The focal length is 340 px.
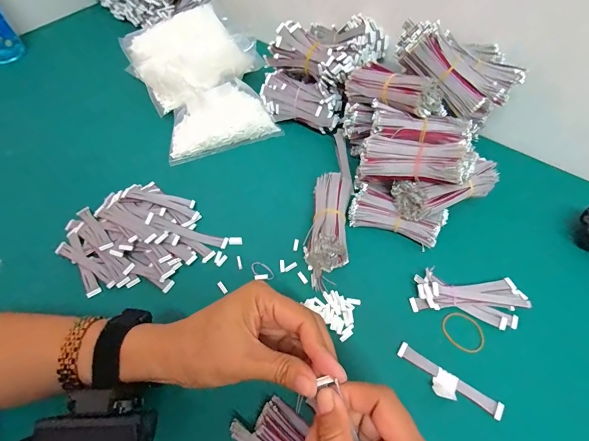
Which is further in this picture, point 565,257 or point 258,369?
point 565,257

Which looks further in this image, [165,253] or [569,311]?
[569,311]

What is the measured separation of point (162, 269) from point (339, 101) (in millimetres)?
306

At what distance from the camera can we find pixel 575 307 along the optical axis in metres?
0.394

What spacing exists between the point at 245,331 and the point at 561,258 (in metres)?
0.401

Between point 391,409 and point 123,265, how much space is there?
28.8cm

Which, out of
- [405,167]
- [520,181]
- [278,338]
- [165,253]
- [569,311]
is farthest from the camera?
[520,181]

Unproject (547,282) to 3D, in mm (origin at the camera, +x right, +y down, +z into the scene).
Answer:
(306, 76, 416)

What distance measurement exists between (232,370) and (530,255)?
0.400 metres

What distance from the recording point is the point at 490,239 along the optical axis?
45.3cm

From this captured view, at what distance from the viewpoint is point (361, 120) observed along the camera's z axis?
0.400 metres

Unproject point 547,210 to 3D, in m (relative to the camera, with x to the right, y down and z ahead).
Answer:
(0.317, -0.012, 0.430)

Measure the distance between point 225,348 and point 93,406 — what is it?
95mm

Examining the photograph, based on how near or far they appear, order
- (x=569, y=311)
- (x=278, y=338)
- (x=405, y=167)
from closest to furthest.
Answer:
(x=278, y=338), (x=405, y=167), (x=569, y=311)

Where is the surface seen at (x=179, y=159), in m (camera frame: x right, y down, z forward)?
(-0.153, -0.082, 0.458)

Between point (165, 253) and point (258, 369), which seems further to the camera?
point (165, 253)

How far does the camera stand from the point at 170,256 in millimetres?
359

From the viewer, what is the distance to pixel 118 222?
369 mm

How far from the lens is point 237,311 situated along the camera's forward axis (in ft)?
0.765

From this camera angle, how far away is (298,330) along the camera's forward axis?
228 millimetres

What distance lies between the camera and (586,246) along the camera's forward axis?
0.371 metres

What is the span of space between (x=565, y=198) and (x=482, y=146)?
0.116m

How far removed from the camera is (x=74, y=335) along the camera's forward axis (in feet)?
0.813
